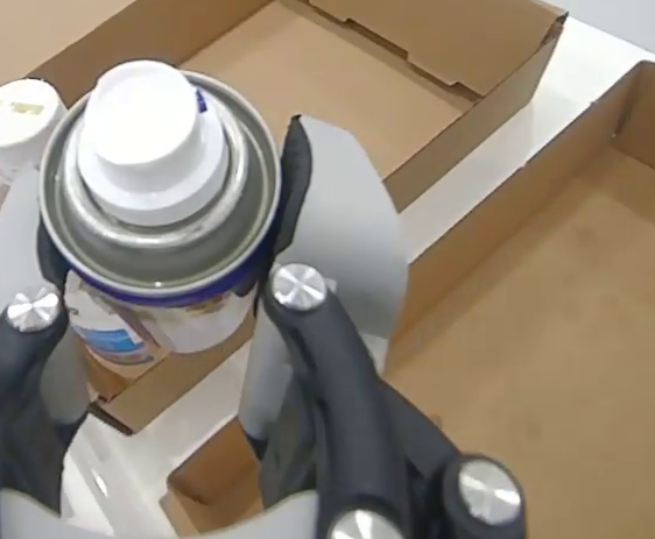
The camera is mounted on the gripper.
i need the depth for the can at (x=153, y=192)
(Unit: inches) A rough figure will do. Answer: 3 inches
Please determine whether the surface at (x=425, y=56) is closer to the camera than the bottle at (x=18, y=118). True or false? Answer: false
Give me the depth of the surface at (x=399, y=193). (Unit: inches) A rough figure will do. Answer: 12 inches
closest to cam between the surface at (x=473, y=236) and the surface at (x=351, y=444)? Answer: the surface at (x=351, y=444)
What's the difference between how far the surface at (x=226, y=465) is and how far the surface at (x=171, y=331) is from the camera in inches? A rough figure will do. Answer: 6 inches
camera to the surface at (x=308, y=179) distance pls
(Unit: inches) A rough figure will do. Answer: 4 inches
